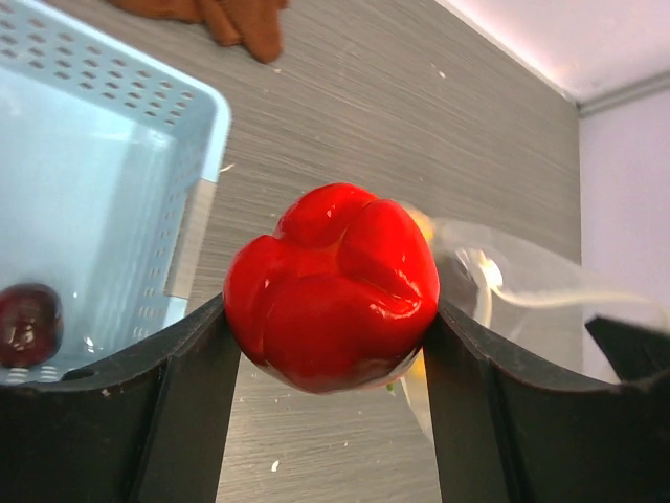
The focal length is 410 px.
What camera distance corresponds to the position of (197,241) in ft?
0.87

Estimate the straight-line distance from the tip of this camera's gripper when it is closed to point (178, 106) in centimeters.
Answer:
22.1

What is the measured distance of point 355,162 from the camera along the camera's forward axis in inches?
17.98

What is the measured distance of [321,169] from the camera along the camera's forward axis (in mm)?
429

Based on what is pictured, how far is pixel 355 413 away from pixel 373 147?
0.963ft

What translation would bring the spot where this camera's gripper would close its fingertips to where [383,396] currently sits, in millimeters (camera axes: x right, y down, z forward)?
(55, 139, 297)

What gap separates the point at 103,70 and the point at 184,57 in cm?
10.3

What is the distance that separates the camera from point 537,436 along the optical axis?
2.40 inches

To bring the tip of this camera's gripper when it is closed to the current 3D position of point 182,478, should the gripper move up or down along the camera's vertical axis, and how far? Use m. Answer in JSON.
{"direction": "down", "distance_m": 0.033}

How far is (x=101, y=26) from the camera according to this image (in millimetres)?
320

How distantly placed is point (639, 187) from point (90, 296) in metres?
0.86

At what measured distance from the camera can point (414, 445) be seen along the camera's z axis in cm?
46.6

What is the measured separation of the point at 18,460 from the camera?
0.05 meters

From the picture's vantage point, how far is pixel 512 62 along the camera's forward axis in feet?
2.21

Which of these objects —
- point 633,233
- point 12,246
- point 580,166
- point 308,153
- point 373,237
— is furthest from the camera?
point 580,166

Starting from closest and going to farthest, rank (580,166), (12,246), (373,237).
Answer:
(373,237) < (12,246) < (580,166)

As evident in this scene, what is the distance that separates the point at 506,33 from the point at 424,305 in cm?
70.5

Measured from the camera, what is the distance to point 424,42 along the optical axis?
0.55m

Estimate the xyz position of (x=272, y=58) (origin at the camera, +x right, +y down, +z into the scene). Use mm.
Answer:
(-62, -191, 399)

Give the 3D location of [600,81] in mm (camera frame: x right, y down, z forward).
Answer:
(498, -324, 763)

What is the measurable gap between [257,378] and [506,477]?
0.32 metres

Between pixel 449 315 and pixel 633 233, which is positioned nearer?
pixel 449 315

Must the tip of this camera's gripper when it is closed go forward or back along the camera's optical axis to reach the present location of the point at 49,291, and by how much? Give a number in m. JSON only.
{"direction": "forward", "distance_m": 0.110}

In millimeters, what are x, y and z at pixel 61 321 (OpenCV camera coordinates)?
(-178, 44, 263)

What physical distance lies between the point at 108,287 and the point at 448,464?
283 mm

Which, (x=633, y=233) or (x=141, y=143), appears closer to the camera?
(x=141, y=143)

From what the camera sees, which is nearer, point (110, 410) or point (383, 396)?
point (110, 410)
